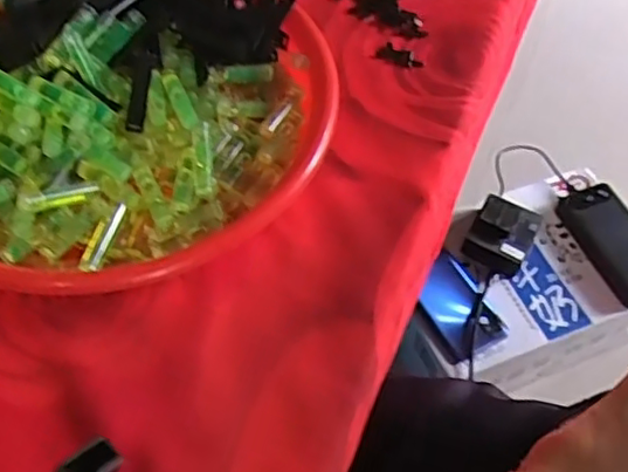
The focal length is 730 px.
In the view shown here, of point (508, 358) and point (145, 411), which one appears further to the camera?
point (508, 358)

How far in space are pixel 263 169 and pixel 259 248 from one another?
1.96 inches

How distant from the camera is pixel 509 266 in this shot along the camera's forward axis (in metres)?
0.84

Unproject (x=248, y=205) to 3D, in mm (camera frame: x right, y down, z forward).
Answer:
(-35, -16, 390)

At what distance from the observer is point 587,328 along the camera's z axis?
81.6cm

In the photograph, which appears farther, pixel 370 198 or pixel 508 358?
pixel 508 358

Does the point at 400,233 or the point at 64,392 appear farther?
the point at 400,233

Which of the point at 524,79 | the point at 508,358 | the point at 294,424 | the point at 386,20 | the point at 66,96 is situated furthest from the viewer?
the point at 524,79

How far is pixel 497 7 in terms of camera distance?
0.49 m

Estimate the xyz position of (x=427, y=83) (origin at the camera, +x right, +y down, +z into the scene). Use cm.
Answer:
(7.1, -9.5, 45.3)

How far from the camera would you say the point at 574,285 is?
0.85 meters

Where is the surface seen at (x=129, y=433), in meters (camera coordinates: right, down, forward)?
(-0.082, 0.088, 0.329)

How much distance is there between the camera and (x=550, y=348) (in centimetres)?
81.8

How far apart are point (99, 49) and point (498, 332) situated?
1.797 ft

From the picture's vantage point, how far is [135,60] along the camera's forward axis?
1.398 ft

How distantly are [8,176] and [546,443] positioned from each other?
0.944 feet

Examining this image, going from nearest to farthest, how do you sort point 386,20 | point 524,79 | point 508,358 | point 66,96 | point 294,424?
point 294,424 → point 66,96 → point 386,20 → point 508,358 → point 524,79

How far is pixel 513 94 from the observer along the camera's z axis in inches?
61.89

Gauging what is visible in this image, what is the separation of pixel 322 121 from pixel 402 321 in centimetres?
12.3

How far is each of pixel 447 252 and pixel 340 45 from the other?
1.374 ft

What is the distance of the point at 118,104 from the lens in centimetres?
41.0

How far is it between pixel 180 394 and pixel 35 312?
8.5 centimetres

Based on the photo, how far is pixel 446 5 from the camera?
48.9 cm
